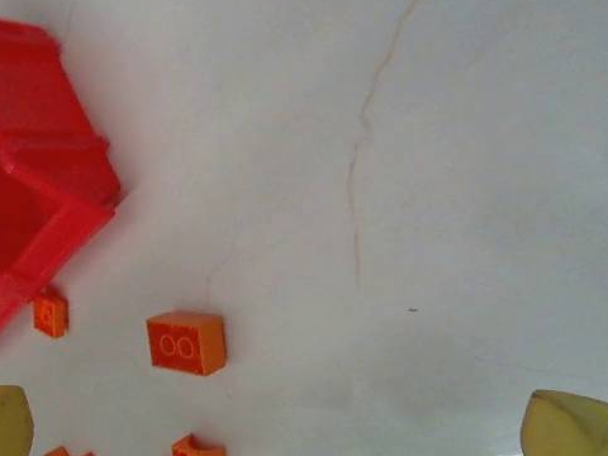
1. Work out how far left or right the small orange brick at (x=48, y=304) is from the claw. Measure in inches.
Left 7.4 in.
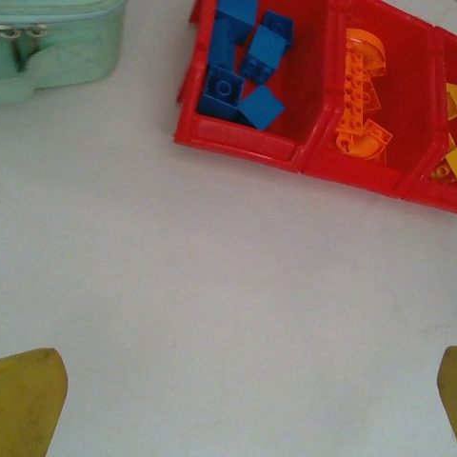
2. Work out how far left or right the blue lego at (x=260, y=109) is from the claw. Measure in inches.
Right 0.4 in.
